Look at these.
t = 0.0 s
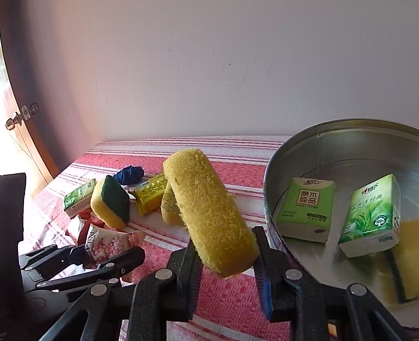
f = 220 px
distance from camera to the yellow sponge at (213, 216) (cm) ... 9
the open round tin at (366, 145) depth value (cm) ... 23
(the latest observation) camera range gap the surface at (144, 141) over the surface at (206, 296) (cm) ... 33
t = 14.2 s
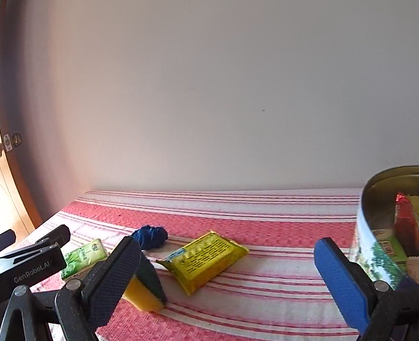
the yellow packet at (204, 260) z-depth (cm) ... 20
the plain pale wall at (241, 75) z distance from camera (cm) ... 31
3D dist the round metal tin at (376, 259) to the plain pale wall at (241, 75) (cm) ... 30
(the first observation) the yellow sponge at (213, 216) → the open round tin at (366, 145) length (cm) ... 24
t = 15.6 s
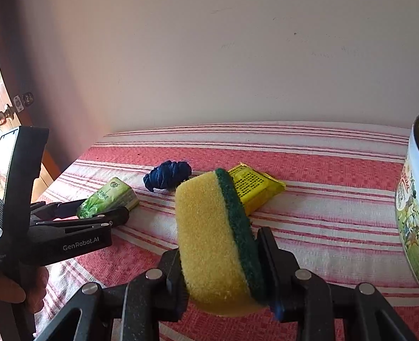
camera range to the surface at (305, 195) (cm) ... 19
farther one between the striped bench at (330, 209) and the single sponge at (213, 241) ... striped bench
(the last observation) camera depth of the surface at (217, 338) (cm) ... 11
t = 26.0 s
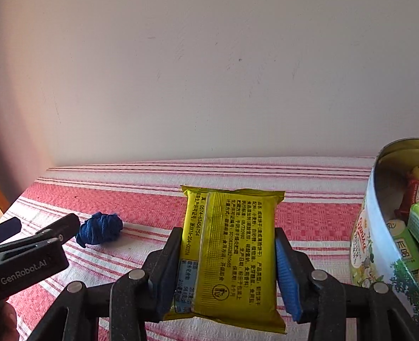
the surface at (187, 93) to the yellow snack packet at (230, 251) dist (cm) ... 24
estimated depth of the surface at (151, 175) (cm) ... 30
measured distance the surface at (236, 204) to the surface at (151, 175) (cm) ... 22
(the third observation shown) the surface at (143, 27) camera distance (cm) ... 31
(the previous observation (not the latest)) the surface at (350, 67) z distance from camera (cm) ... 23
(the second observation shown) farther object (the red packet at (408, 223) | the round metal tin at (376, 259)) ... red packet
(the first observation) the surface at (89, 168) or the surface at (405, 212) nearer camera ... surface at (405, 212)
